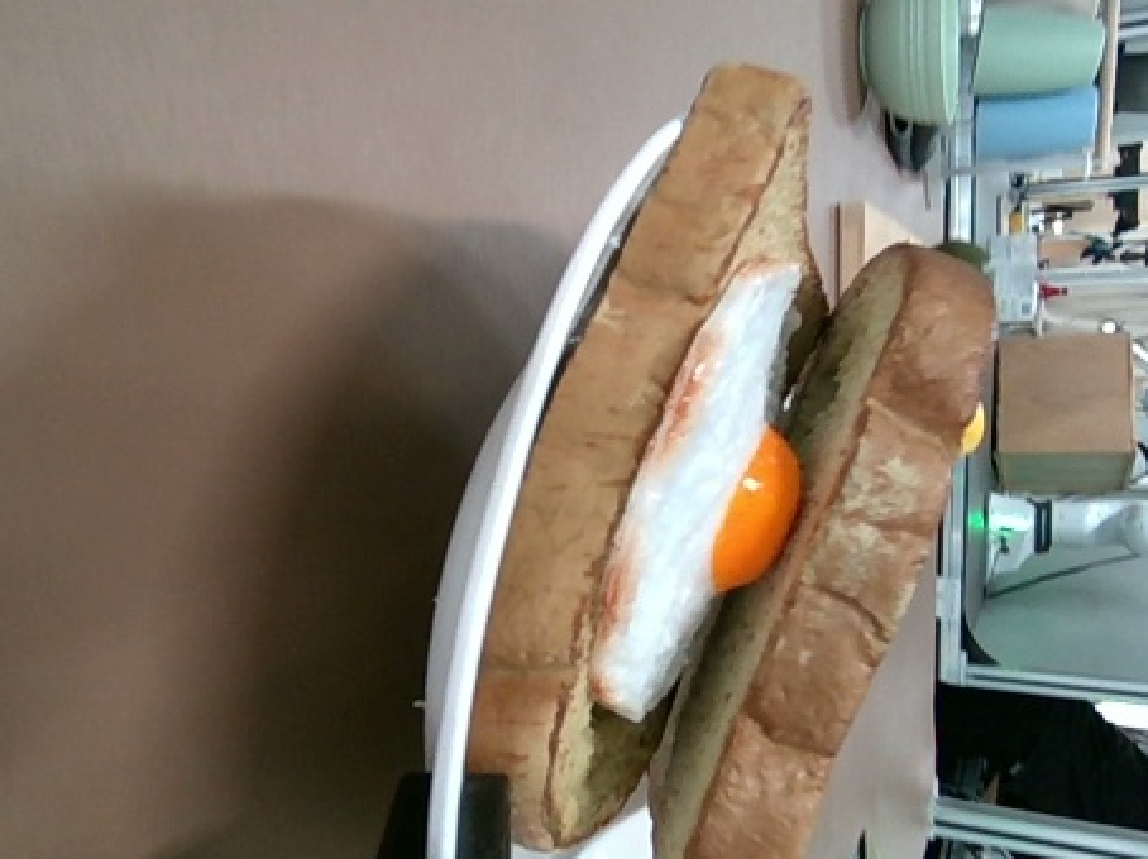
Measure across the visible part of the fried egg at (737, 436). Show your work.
Physical span: about 8.7 cm
Endpoints: (631, 717), (800, 273)
Span in the image = sqrt((800 - 631)^2 + (717 - 273)^2) = 475 px
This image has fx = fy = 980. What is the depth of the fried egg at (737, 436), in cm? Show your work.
Depth = focal length * physical span / span in the image = 980 * 8.7 / 475 = 17.9 cm
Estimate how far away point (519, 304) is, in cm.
24.5
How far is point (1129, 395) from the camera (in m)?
2.595
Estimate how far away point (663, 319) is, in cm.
15.2
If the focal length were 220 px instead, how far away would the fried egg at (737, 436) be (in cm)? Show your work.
Depth = focal length * physical span / span in the image = 220 * 8.7 / 475 = 4.0 cm
